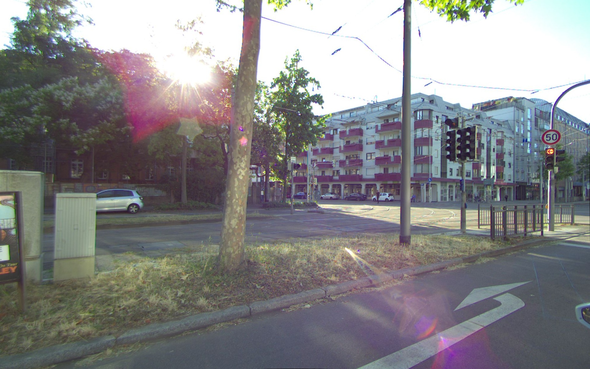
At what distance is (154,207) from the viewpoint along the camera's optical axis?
2157cm

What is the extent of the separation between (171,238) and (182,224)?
3435 mm

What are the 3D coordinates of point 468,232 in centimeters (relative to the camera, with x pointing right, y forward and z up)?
(553, 978, -142)

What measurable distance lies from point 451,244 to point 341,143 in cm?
5527

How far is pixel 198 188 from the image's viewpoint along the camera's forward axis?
27.4m

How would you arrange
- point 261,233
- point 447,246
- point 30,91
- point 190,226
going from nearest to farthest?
point 447,246 < point 261,233 < point 190,226 < point 30,91

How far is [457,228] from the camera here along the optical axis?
11.1m

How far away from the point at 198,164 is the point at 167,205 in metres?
21.9

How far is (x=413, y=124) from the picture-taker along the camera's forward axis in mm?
49495

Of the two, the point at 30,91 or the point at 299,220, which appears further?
the point at 30,91

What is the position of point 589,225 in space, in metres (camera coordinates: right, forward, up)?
(12.10, 12.51, -1.54)

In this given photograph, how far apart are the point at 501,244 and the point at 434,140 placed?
4783cm

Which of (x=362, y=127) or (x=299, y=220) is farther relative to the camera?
(x=362, y=127)

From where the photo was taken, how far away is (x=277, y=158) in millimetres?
30981

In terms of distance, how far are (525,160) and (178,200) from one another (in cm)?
8658

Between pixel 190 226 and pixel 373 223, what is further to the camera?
pixel 373 223

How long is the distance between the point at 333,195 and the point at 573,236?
49.7 metres

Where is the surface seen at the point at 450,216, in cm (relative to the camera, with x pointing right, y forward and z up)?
(883, 1746, -166)

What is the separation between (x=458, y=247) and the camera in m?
6.90

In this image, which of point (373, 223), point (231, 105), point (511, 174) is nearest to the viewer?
point (231, 105)

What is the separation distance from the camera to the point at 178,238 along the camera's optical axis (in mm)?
9155

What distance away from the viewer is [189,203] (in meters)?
22.1

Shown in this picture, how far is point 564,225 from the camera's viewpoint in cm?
1253
